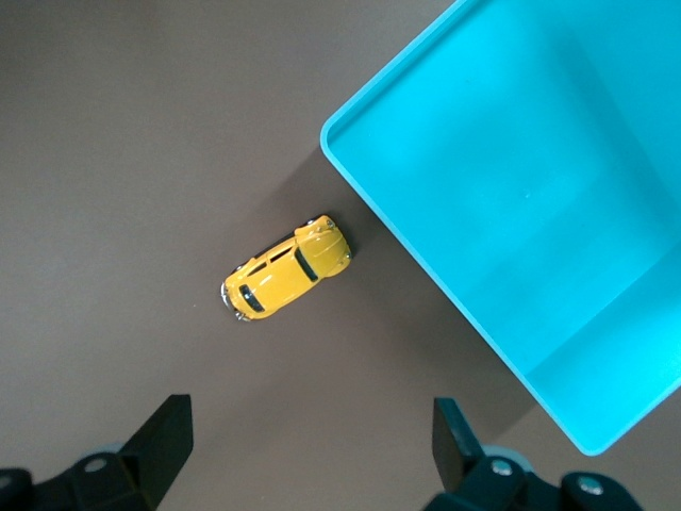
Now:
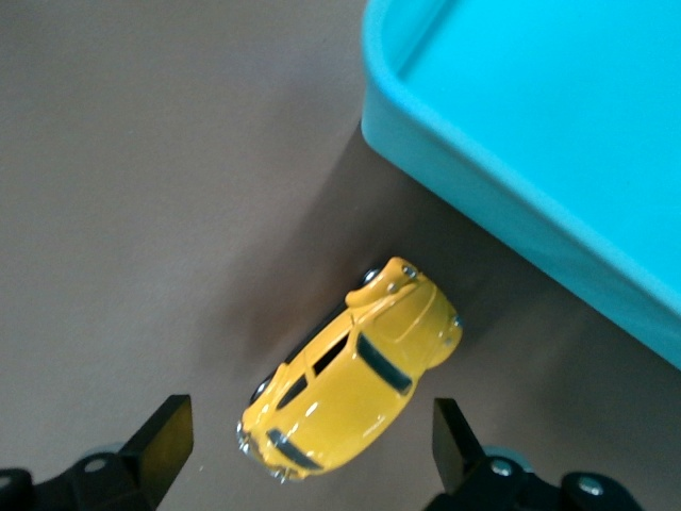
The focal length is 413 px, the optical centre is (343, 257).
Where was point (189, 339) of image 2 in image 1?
[205, 233]
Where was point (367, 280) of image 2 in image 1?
[308, 223]
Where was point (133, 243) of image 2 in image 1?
[186, 174]
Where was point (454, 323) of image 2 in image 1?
[346, 255]
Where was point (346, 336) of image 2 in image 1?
[290, 248]
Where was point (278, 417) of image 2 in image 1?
[247, 280]
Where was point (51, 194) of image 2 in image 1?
[147, 136]
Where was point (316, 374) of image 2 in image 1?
[271, 262]
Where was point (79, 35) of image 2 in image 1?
[183, 55]
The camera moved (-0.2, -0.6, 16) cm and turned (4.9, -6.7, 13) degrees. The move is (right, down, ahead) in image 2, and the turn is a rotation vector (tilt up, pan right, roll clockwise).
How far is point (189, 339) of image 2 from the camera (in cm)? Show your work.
Match in image 1: (205, 233)
Lens distortion: small
With the camera's turn undone = (205, 233) rotated by (-4.9, 6.7, -13) degrees = (258, 294)
Disparity in x = 258 - 189 = 69 px
Pixels from centre = 258 - 343 = -85 px
Depth = (focal length * move right - pixels from centre * move ahead) / disparity = (413 * (-0.2) - (-85) * 16) / 69 = (-82.6 - (-1360)) / 69 = 1277.4 / 69 = 18.5 cm
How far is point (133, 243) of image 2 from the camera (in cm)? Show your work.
Match in image 1: (186, 174)
Lens distortion: small
With the camera's turn undone = (186, 174) rotated by (-4.9, 6.7, -13) degrees = (230, 243)
Disparity in x = 230 - 133 = 97 px
Pixels from centre = 230 - 343 = -113 px
Depth = (focal length * move right - pixels from centre * move ahead) / disparity = (413 * (-0.2) - (-113) * 16) / 97 = (-82.6 - (-1808)) / 97 = 1725.4 / 97 = 17.8 cm
